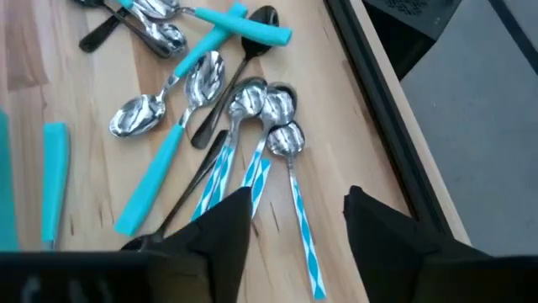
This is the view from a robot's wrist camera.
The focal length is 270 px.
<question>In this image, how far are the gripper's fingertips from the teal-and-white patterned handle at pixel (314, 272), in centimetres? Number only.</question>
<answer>16.1</answer>
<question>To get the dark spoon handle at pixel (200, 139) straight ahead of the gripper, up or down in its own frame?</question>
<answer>down</answer>
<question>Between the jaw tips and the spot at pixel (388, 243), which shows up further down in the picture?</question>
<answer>the spot at pixel (388, 243)</answer>
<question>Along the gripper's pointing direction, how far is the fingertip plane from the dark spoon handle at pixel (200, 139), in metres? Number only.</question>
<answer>0.162</answer>
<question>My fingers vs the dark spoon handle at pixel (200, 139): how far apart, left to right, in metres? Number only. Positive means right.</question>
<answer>-0.083</answer>
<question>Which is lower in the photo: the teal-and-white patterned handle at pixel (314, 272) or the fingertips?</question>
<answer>the teal-and-white patterned handle at pixel (314, 272)</answer>
